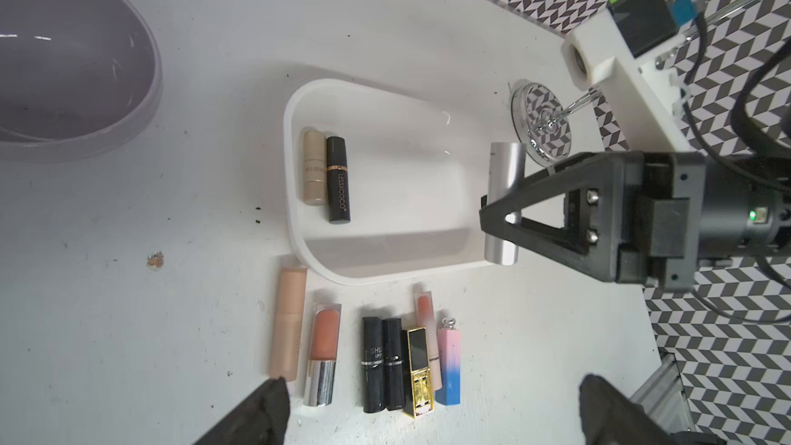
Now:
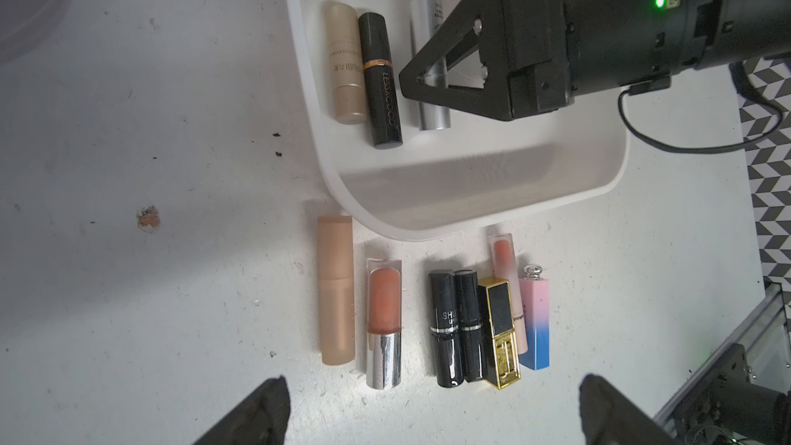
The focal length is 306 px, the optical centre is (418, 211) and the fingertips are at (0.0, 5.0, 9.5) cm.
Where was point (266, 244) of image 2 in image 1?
[238, 286]
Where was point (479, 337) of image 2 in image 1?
[400, 371]
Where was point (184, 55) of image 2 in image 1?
[203, 154]
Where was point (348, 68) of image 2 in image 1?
[315, 170]
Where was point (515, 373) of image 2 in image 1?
[429, 406]
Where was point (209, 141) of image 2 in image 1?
[209, 209]
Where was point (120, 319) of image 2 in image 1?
[118, 334]
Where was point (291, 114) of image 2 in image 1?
[271, 196]
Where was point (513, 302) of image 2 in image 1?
[430, 345]
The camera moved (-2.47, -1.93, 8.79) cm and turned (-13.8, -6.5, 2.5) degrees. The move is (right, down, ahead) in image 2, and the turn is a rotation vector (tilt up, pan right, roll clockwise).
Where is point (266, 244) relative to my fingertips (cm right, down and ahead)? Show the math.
Match in image 1: (238, 286)
Lens distortion: small, but non-square pixels can throw off triangulation
Depth ≈ 18.6 cm
Right of the camera ≈ -9.4 cm
Down from the camera ≈ 1.9 cm
Offset = (right, down, depth) - fingertips = (-9.4, 1.9, 18.6) - (0.0, 5.0, 9.5) = (-9.4, -3.1, 9.1) cm
Between the fingers? no
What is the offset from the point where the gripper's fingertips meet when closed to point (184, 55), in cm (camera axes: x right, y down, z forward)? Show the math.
Match in image 1: (203, 154)
Lens distortion: small
Corrected for the turn = (203, 154) rotated by (13.8, 6.5, -2.5) degrees = (235, 89)
Shift in x = 235 - 184 = 51 px
Pixels from centre = 235 - 418 = -183 px
Depth = (focal length * move right - pixels from centre * move ahead) / shift = (306 * (-2.47) - (-183) * 8.79) / 51 = (-755.82 - (-1608.57)) / 51 = 852.75 / 51 = 16.7 cm
Right of the camera ≈ -12.9 cm
Down from the camera ≈ -8.0 cm
Offset = (right, down, depth) - fingertips = (-12.9, -8.0, 16.7) - (0.0, 5.0, 9.5) = (-12.9, -13.0, 7.2) cm
Between the fingers? no
